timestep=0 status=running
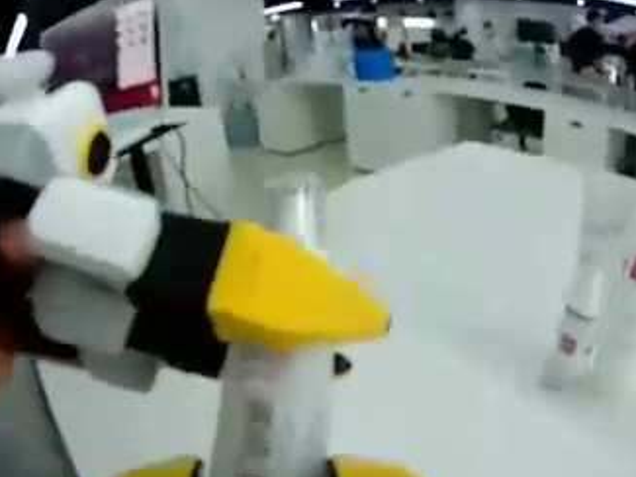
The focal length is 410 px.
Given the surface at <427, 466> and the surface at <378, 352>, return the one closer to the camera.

The surface at <427, 466>.

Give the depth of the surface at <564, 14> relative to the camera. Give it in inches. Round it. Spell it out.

One hundred seventy inches.

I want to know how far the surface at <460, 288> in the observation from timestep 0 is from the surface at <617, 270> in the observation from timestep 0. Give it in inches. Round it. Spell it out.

Eight inches.

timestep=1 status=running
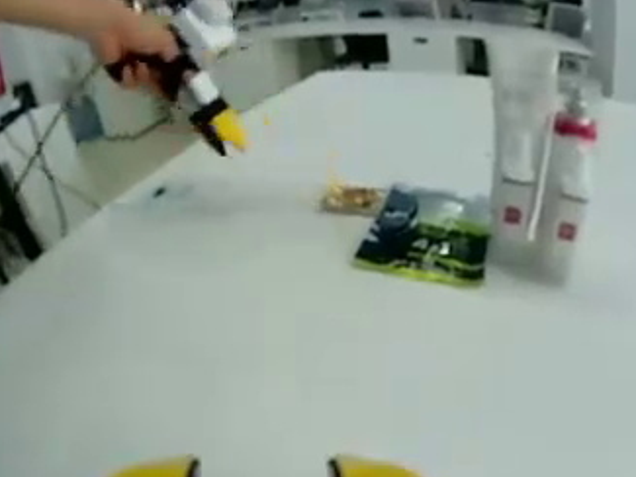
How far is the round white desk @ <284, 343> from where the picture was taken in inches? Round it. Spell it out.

Eleven inches.

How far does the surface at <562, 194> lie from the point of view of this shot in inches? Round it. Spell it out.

Eleven inches.

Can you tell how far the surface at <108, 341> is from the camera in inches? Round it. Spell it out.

Twelve inches.

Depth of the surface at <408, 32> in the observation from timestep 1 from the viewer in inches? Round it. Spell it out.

Eighty-three inches.

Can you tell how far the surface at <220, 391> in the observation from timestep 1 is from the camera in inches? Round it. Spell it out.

Ten inches.

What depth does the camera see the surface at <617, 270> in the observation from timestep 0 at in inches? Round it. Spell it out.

Ten inches.

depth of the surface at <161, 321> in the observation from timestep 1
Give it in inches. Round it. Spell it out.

Thirteen inches.

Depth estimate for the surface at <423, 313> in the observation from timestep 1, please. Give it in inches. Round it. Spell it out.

Twelve inches.

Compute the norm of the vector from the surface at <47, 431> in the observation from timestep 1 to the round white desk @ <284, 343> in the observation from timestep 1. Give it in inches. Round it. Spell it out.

Eight inches.

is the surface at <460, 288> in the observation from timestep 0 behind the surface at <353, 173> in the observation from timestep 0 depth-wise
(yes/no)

No.

